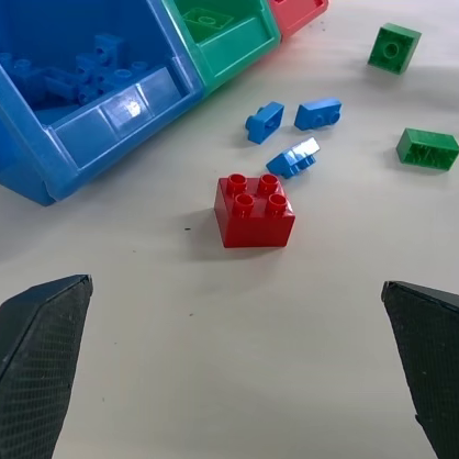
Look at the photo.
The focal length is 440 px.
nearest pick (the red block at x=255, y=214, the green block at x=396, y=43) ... the red block
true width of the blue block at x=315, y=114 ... 1.7 cm
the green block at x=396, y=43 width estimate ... 3.2 cm
